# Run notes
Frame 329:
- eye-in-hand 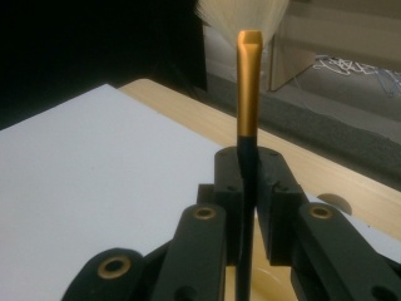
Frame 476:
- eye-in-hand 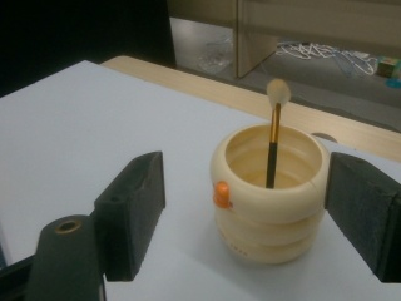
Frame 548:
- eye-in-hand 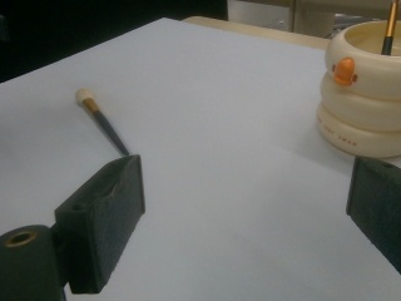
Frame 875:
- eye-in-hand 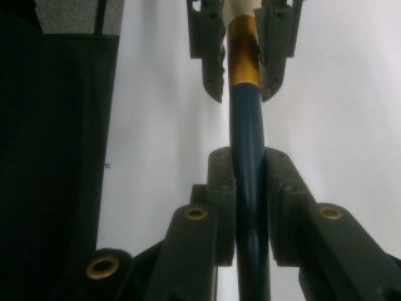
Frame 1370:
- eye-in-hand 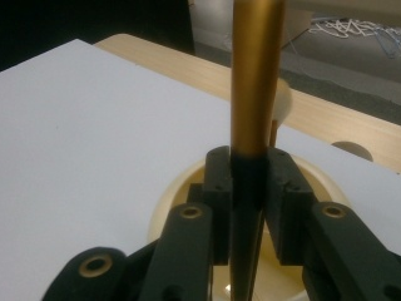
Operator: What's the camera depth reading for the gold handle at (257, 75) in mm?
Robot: About 70mm.
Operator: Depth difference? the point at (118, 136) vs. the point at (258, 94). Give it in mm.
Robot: About 266mm further away.
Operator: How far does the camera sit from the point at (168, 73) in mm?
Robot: 469mm or so.
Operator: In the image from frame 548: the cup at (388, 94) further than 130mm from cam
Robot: yes
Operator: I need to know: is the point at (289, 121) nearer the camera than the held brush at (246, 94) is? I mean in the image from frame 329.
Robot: no
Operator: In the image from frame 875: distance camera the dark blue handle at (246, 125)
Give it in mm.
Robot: I'd say 89mm.
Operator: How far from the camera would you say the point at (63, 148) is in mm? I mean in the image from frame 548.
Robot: Its depth is about 338mm.
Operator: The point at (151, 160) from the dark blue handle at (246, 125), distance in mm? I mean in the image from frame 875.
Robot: Best guess: 95mm.
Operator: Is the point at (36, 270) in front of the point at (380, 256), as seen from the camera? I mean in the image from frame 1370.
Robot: no
